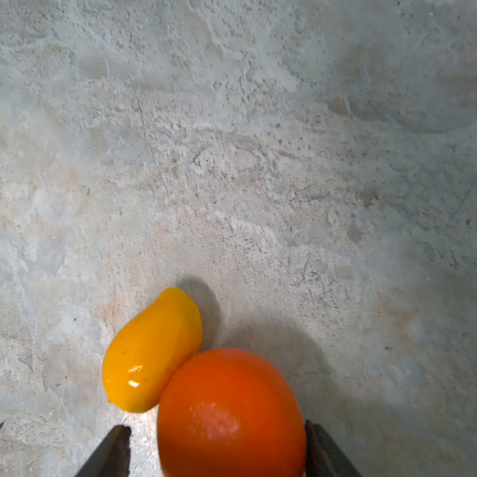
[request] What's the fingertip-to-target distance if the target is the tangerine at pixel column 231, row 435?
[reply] Approximately 2.0cm.
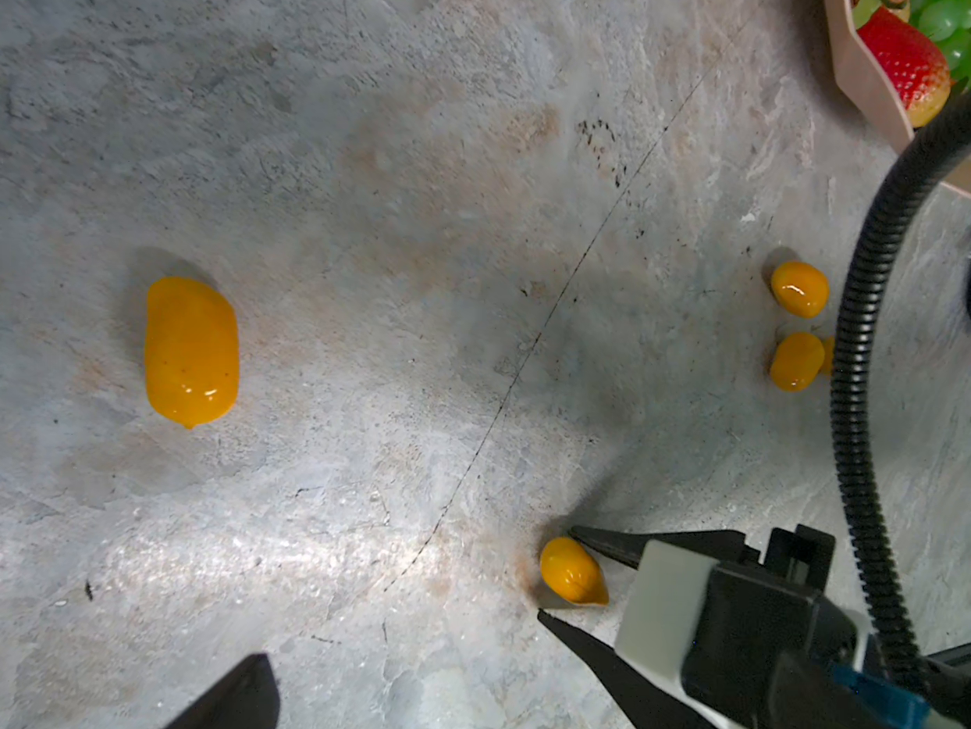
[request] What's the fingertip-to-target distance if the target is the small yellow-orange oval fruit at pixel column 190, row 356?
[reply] Approximately 12.0cm.
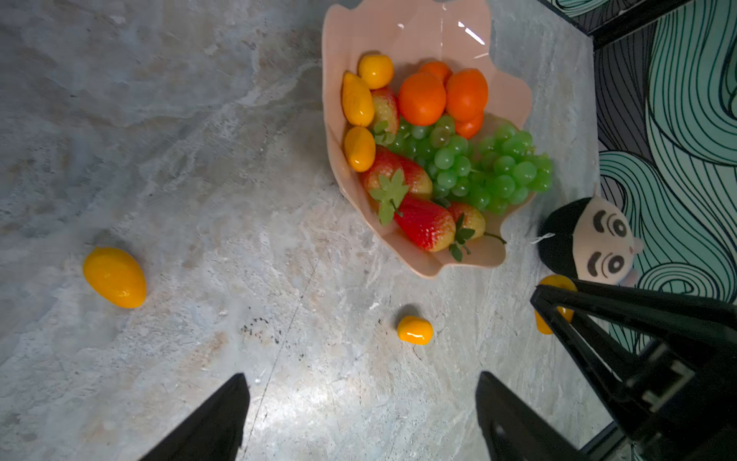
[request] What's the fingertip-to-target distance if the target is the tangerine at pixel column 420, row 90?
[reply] Approximately 21.6cm.
